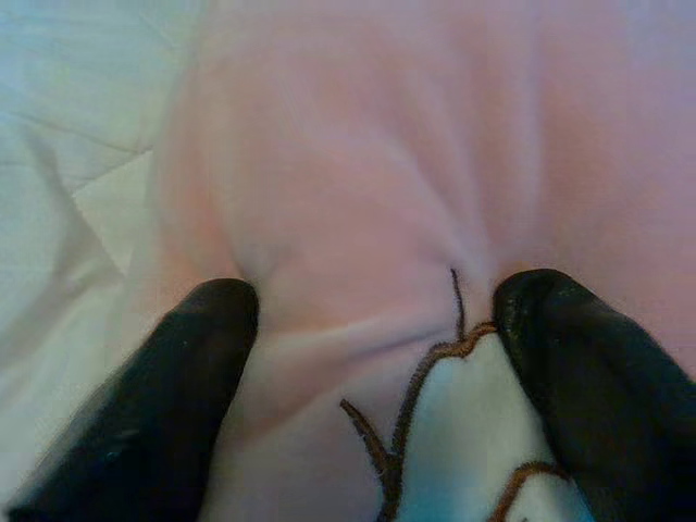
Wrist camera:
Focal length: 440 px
Would you say the spot at pixel (269,158) sits under 60 millimetres away from the camera? no
distance from camera to the spot at pixel (642,212)? No need to be exact. 93 millimetres
How far off is the spot at pixel (462,353) from the spot at pixel (269,158)? No need to be exact. 54 millimetres
Where along the depth axis is the spot at pixel (301,263), counting from the camera? No need to be exact. 85 millimetres
Judging by depth only, is the spot at pixel (613,41) nearer to the viewer than the spot at pixel (392,481)? no
Less than 50 millimetres between the lens and the spot at pixel (462,353)? no
